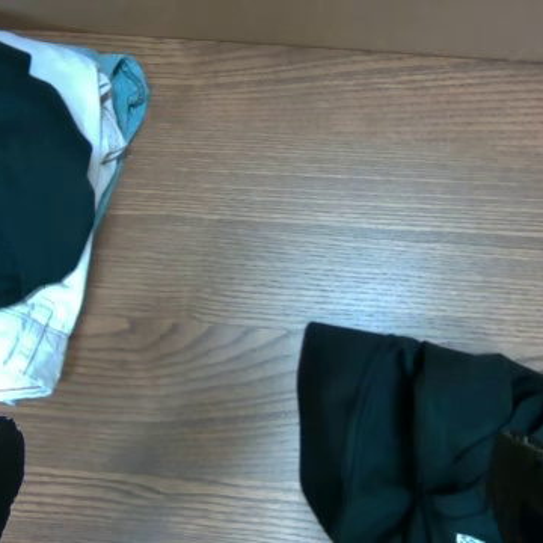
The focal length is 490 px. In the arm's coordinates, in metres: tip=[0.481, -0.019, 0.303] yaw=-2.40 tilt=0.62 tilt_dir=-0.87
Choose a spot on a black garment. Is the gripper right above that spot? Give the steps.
Black garment: at (409, 401)
Where the gripper would land: (245, 376)
Error right in the picture ~ 0.121 m
Error up in the picture ~ -0.016 m
Picture right, in the arm's axes = (cos(yaw), sin(yaw)) = (cos(-2.40), sin(-2.40)) = (-0.737, -0.675)
Picture up, in the arm's axes = (-sin(yaw), cos(yaw)) = (0.675, -0.737)
Move = error right * picture right + error up * picture up = 0.121 * (-0.737, -0.675) + (-0.016) * (0.675, -0.737) = (-0.100, -0.070) m
Target = tip + move = (0.481, -0.019) + (-0.100, -0.070) = (0.381, -0.089) m
Length of the move = sqrt((-0.100)**2 + (-0.070)**2) = 0.122 m
Lined up (within 0.02 m)? 0.122 >= 0.02, so no
